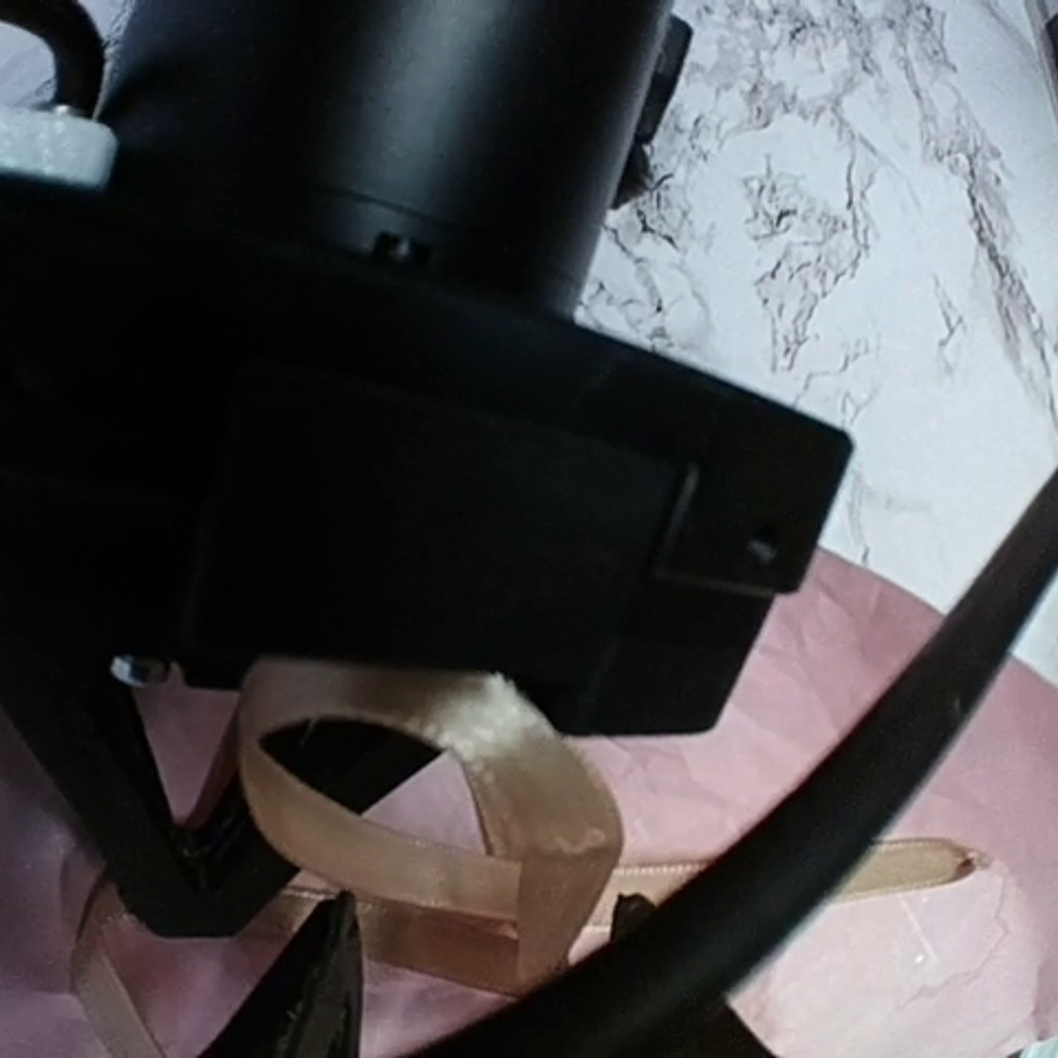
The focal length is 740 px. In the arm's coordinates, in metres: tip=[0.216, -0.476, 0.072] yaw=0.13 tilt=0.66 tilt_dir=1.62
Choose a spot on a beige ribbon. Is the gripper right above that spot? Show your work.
Beige ribbon: pixel (406, 882)
Going straight down, the gripper lands at: (468, 852)
Error right in the image ≈ -0.010 m
Error up in the image ≈ 0.010 m (as if seen from straight overhead; perspective puts the point's pixel below the landing spot)
Image right, in the arm's axes = (cos(yaw), sin(yaw)) = (cos(0.13), sin(0.13)) = (0.992, 0.130)
Image up, in the arm's axes = (-sin(yaw), cos(yaw)) = (-0.130, 0.992)
Move = error right * image right + error up * image up = -0.010 * (0.992, 0.130) + 0.010 * (-0.130, 0.992) = (-0.011, 0.009) m
Target = tip + move = (0.216, -0.476) + (-0.011, 0.009) = (0.205, -0.467) m
Length of the move = sqrt((-0.011)^2 + 0.009^2) = 0.014 m
Lined up (within 0.02 m)? 0.014 < 0.02, so yes
